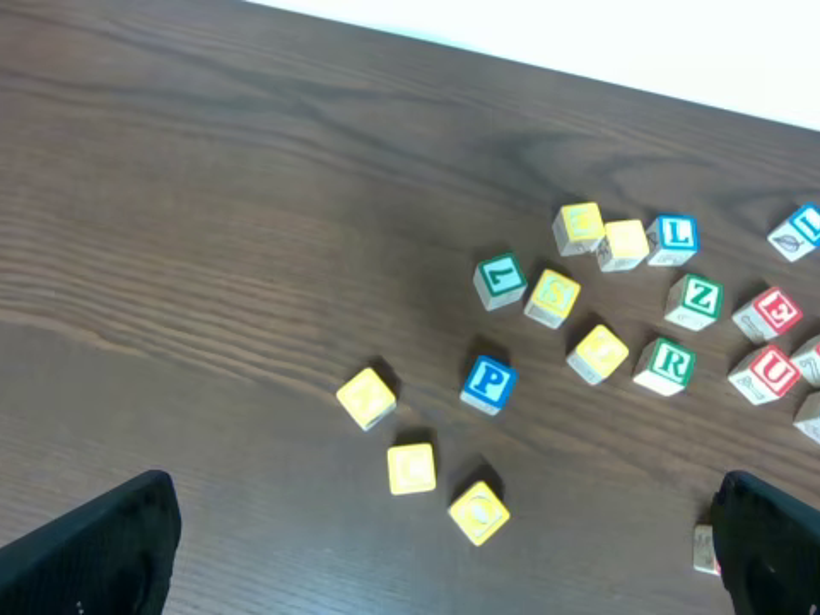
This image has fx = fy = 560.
how much distance between gripper fingers and the pale block at (579, 224)
[cm] Round it. Spell it out. Answer: thirty-seven centimetres
Which direction, left or right, aligns the end effector with the yellow block at (412, 477)? Answer: left
